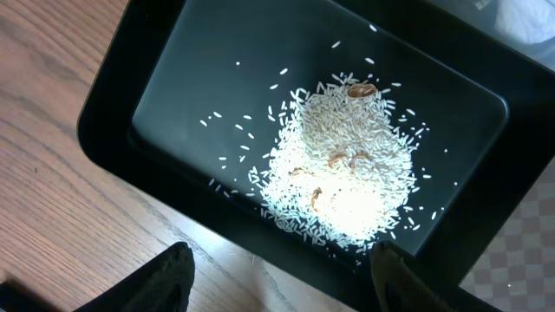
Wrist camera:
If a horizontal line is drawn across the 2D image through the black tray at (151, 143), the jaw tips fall below it.
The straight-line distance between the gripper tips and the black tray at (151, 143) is 169 millimeters.
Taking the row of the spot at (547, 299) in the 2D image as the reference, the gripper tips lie above it.
